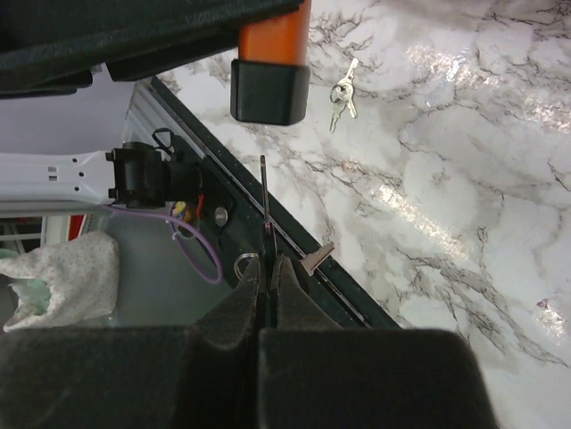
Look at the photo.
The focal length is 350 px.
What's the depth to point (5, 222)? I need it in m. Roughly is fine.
2.21
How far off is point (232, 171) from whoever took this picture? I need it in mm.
523
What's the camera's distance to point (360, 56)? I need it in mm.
370
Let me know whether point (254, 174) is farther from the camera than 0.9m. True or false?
false
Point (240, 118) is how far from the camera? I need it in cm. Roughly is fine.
10
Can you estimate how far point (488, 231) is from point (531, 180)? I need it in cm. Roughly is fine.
5
